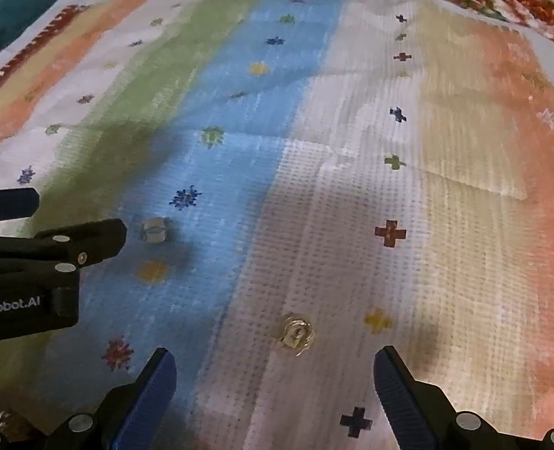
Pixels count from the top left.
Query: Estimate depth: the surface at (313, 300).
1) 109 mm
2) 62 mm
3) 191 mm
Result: 3
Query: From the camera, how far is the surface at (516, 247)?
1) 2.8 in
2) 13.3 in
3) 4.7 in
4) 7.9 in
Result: 4
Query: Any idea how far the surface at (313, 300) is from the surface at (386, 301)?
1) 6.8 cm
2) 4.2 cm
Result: 2
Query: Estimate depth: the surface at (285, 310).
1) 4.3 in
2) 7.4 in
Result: 2
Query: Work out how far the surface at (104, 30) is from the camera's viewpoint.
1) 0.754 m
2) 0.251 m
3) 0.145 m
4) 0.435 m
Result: 4
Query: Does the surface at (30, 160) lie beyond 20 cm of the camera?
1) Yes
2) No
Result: 1
